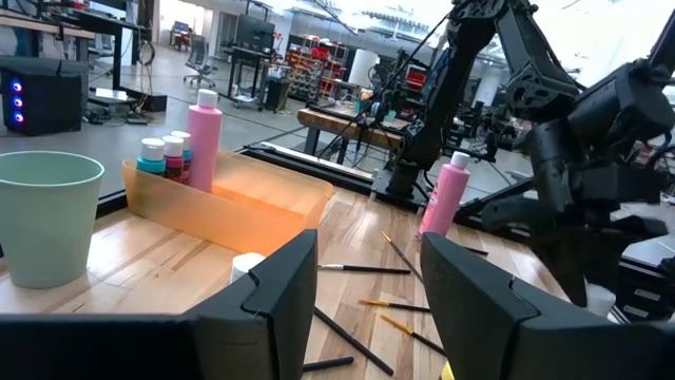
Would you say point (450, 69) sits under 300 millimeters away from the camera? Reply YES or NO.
NO
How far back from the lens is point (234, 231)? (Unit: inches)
16.7 inches
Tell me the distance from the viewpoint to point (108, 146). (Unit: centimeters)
270.7 centimeters
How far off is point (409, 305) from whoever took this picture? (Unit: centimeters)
42.4 centimeters
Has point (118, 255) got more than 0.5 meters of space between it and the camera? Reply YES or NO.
NO
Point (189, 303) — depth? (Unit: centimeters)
33.9 centimeters
